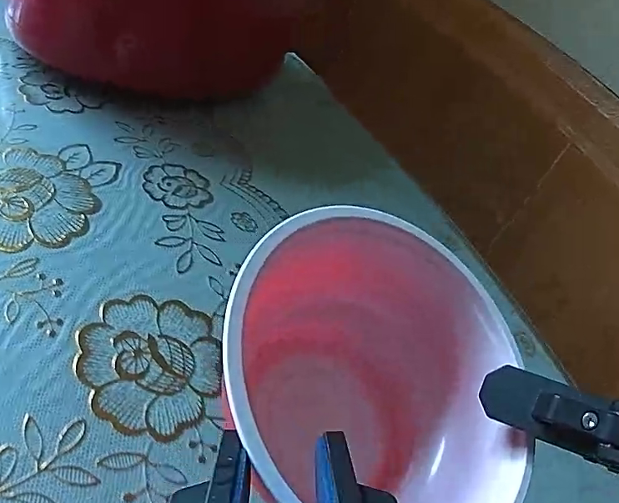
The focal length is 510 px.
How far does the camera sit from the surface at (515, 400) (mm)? 148 mm
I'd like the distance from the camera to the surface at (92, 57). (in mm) 416 mm
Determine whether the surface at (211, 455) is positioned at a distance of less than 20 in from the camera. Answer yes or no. Yes
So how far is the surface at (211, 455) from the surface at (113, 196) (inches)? 7.8 in
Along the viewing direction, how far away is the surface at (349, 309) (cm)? 18.6 cm
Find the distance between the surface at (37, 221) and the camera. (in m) 0.297 m
